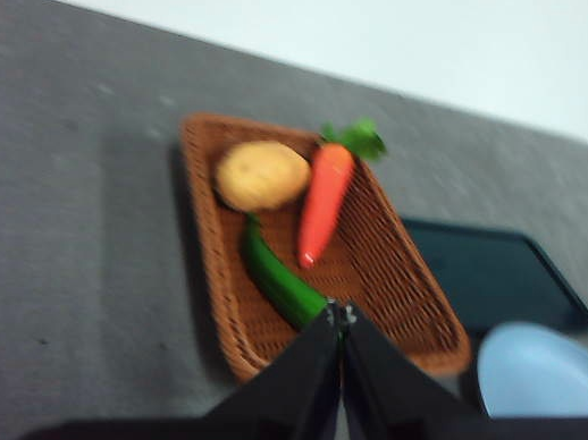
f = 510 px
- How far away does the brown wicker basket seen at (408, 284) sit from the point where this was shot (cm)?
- Approx. 44.3 cm.
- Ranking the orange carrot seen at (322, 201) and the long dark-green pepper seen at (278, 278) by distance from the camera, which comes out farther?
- The orange carrot.
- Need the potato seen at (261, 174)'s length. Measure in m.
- Approx. 0.091 m.
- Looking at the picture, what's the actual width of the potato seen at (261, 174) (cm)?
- Approx. 6.4 cm.
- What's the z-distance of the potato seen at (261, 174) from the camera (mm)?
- Approx. 456 mm.
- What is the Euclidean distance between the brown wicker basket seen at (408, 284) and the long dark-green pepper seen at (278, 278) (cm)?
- Approx. 11.4 cm.
